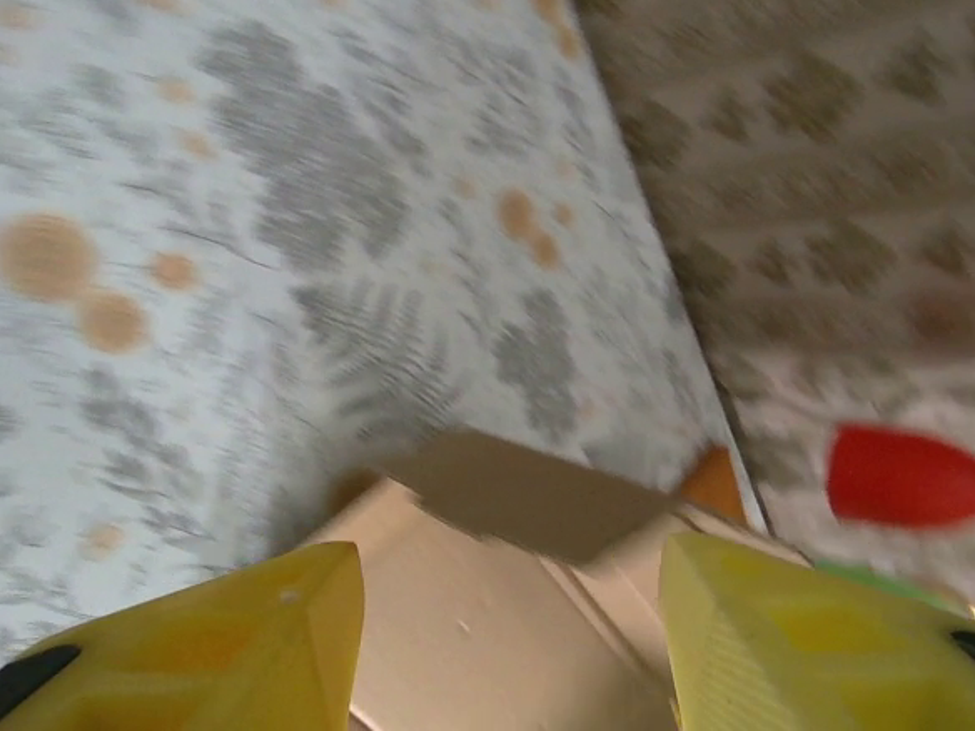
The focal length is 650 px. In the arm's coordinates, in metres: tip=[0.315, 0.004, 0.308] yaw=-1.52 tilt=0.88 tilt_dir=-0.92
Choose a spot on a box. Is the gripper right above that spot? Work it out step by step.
Box: pixel (558, 655)
Going straight down, the gripper lands at: (69, 412)
Gap right in the image ≈ 0.268 m
Gap up in the image ≈ -0.186 m
Image right, in the arm's axes = (cos(yaw), sin(yaw)) = (cos(-1.52), sin(-1.52)) = (0.051, -0.999)
Image up, in the arm's axes = (-sin(yaw), cos(yaw)) = (0.999, 0.051)
Move = gap right · image right + gap up · image up = 0.268 · (0.051, -0.999) + (-0.186) · (0.999, 0.051) = (-0.172, -0.277) m
Goal = tip + move = (0.315, 0.004) + (-0.172, -0.277) = (0.143, -0.273) m
Distance to move = √((-0.172)² + (-0.277)²) = 0.326 m
Lined up (within 0.02 m)? 0.326 ≥ 0.02, so no
